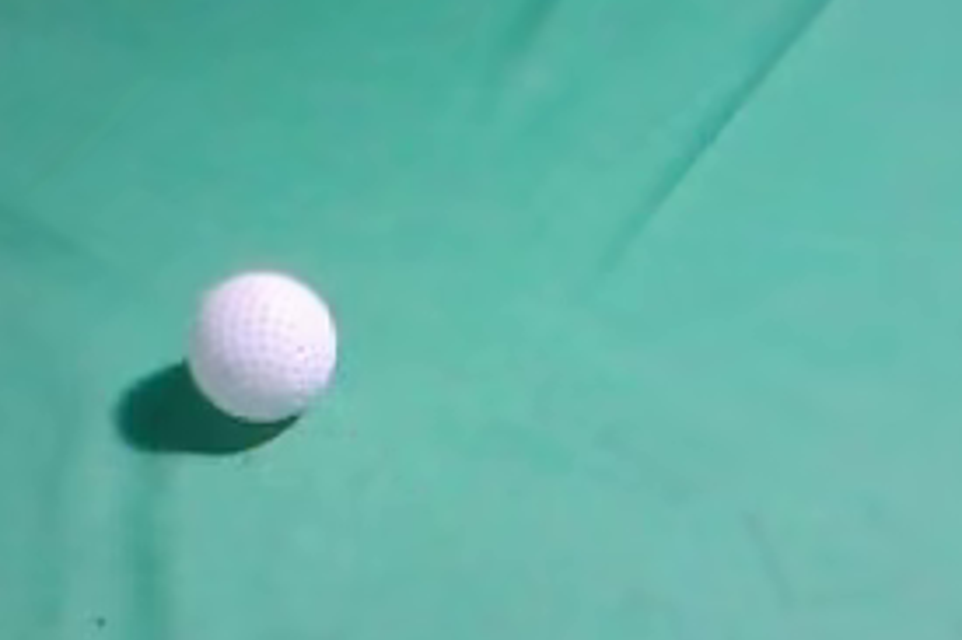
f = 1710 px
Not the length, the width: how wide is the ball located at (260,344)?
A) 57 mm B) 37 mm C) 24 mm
B)
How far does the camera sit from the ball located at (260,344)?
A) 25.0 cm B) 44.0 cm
B)
